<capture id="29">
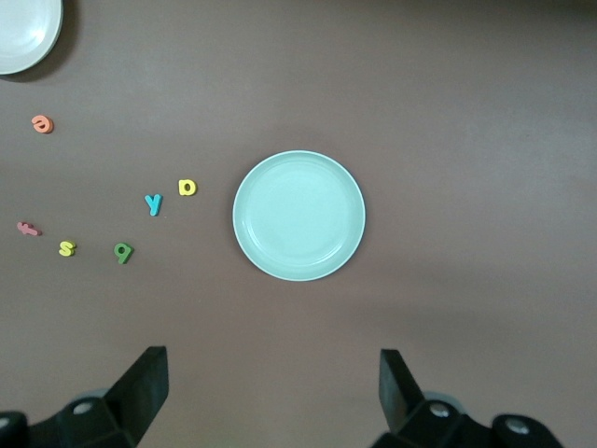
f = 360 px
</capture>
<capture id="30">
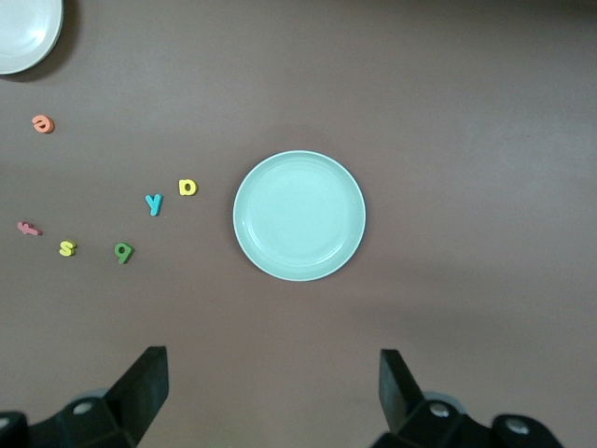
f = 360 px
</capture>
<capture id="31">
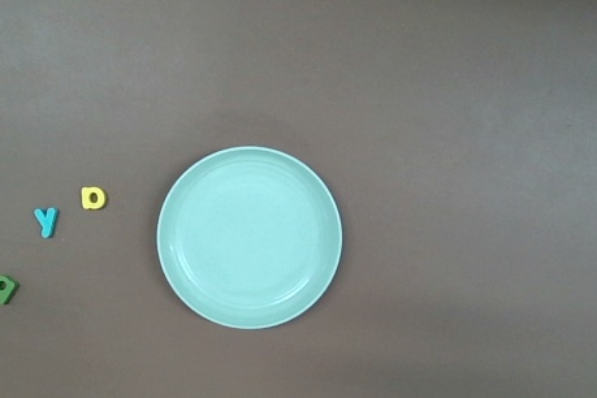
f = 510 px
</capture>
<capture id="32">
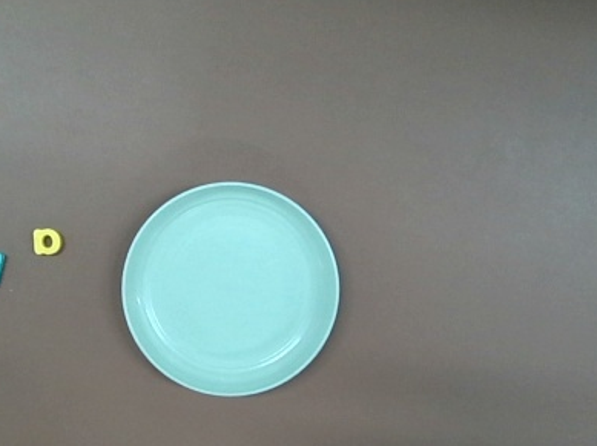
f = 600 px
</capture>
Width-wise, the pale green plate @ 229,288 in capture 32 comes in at 20.0 centimeters.
